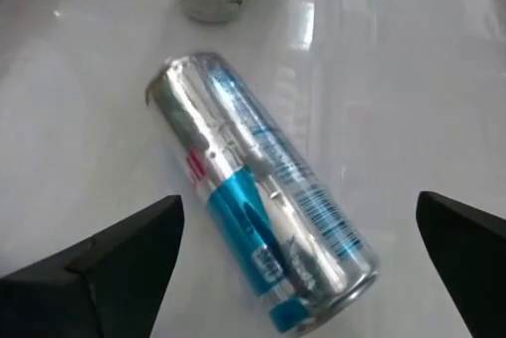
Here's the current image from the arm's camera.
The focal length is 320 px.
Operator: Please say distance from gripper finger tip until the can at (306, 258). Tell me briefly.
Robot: About 2.9 cm from the can at (306, 258).
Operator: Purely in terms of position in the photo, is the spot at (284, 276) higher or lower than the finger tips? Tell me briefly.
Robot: The spot at (284, 276) is lower in the photo.
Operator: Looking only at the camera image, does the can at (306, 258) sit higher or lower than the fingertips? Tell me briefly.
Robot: The can at (306, 258) is lower in the camera image.
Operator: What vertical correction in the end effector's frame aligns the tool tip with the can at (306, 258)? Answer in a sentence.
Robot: It's 2.6 cm down in the gripper's frame.
